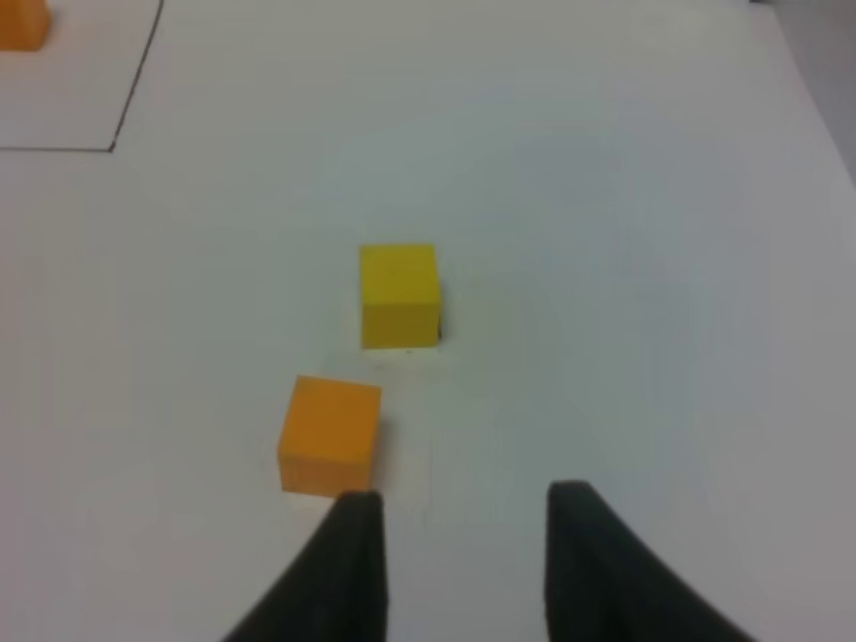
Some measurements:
(1) I need the approach-axis distance from the fingertips to the loose orange cube near (329, 435).
Solution: approx. 21.0 cm
(2) Question for the scene: gripper goes 69 cm ahead in its facing direction — is the loose yellow cube near (399, 294) still beyond it? (Y/N)
Solution: N
(3) does the tool need to go right to center on the loose orange cube near (329, 435)
(Y/N)
Solution: N
(4) Which direction and how far sideways to align the fingertips with the loose yellow cube near (399, 294)?
Solution: 1.7 cm to the left
